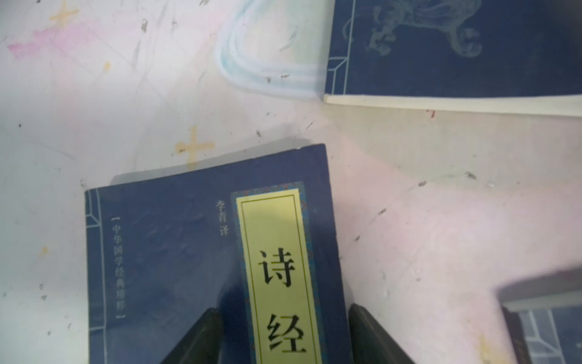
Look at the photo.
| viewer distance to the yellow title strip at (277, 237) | 9.0 centimeters |
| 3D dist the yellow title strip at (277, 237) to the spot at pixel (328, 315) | 3.7 centimeters |
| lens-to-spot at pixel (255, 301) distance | 9.0 centimeters |
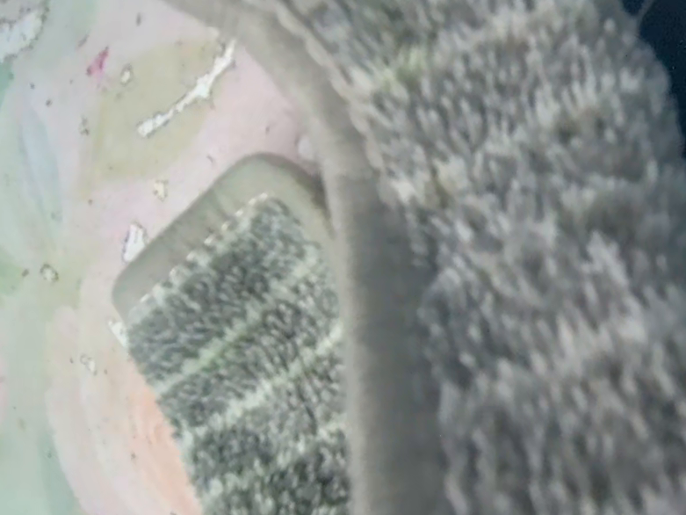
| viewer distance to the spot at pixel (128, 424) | 18.1 centimeters |
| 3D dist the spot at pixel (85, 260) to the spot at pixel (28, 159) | 3.2 centimeters |
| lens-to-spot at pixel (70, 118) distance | 17.6 centimeters |
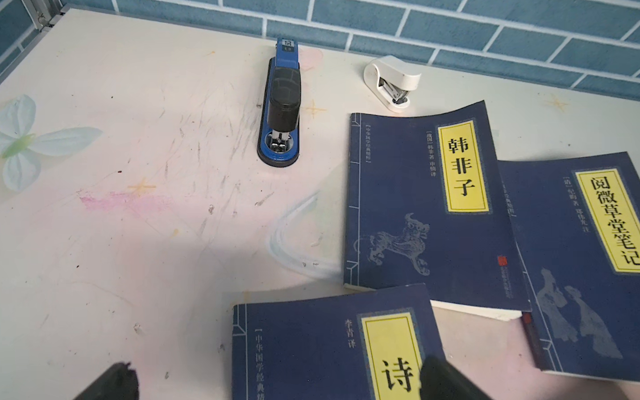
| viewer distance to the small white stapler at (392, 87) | 34.8 centimeters |
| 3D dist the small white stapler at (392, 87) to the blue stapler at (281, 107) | 16.0 centimeters |
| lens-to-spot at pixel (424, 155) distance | 30.3 centimeters |
